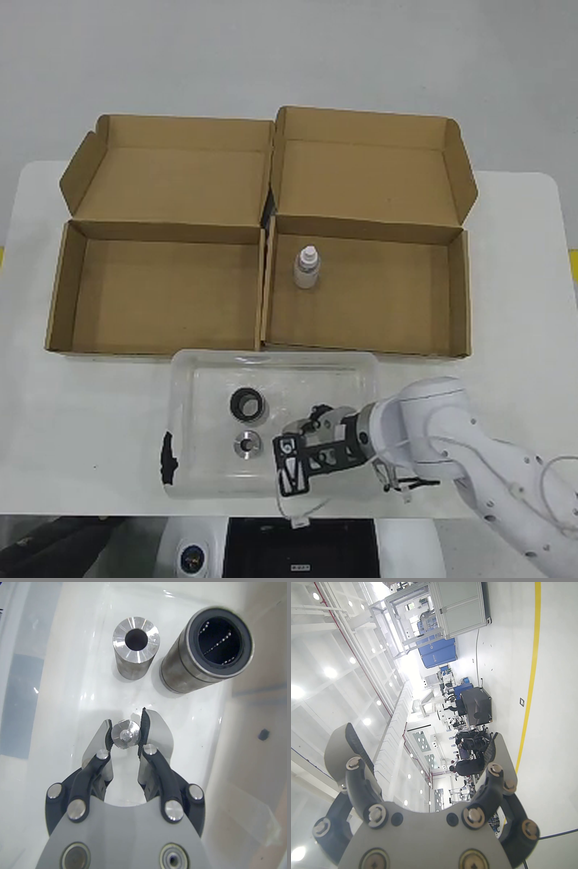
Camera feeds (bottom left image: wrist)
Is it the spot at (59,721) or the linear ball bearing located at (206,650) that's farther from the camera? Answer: The spot at (59,721).
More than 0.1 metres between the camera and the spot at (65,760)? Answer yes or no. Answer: Yes.
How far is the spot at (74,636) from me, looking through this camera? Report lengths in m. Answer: 0.138 metres.
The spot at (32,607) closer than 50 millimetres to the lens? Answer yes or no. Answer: No.
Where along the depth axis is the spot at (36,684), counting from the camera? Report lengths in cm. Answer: 13.7 centimetres.
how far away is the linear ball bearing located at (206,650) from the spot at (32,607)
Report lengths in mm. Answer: 205 millimetres.
